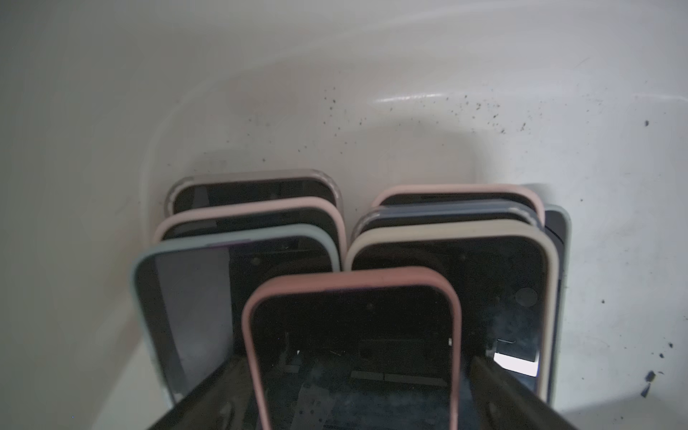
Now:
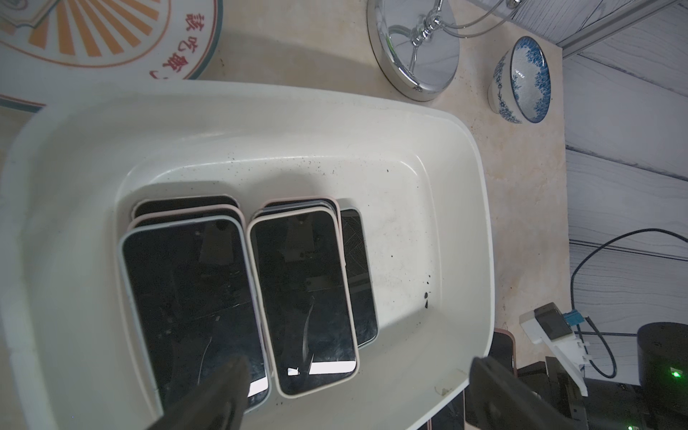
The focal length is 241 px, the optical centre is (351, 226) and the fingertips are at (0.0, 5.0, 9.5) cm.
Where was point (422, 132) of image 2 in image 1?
out of view
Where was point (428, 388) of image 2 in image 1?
out of view
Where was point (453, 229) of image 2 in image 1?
out of view
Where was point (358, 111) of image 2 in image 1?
out of view
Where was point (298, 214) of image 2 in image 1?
[469, 236]
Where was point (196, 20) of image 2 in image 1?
out of view
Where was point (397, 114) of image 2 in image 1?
out of view
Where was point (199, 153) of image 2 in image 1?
[273, 92]
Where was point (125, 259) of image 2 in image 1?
[142, 304]
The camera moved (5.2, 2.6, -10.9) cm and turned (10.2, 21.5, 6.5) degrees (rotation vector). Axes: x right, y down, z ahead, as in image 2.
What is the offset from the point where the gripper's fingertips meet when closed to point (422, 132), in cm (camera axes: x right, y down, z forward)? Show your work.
Same point in image 1: out of view, so can't triangulate
Depth by eye ≈ 25.8 cm
Right of the camera ≈ 7.6 cm
Down from the camera ≈ -9.4 cm
Offset = (right, down, depth) − fingertips = (7.6, -9.4, 25.8) − (0.0, 5.0, 9.5) = (7.6, -14.4, 16.3) cm
Between the fingers? no
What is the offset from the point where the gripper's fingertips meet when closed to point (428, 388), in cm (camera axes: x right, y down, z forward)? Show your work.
Same point in image 1: out of view, so can't triangulate
Depth by eye ≈ 26.0 cm
Right of the camera ≈ 8.2 cm
Down from the camera ≈ 16.4 cm
Offset = (right, down, depth) − fingertips = (8.2, 16.4, 26.0) − (0.0, 5.0, 9.5) = (8.2, 11.4, 16.5) cm
Between the fingers? no
